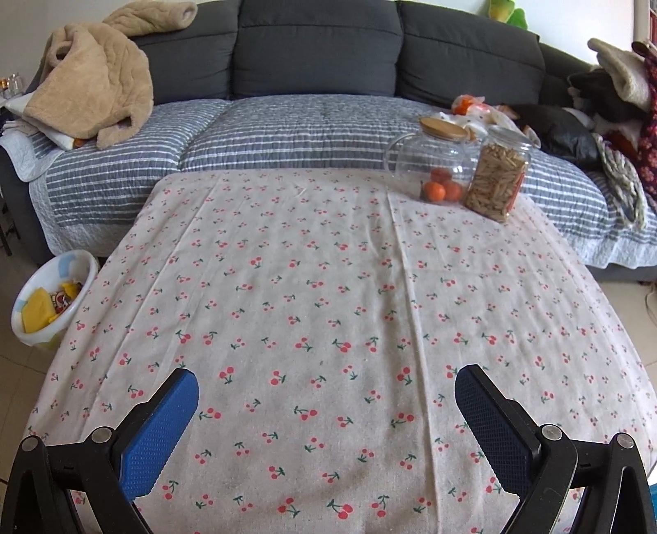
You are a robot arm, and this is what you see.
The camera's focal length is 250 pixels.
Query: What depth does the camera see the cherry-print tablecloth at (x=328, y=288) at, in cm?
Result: 32.7 centimeters
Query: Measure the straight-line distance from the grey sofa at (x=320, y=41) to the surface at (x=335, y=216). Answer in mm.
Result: 773 millimeters
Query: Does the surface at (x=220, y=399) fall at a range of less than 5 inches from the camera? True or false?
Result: false
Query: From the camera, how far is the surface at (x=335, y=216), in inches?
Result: 17.0 inches
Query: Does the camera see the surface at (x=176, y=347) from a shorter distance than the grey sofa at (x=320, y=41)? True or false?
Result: true
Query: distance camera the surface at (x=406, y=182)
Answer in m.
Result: 0.472 meters
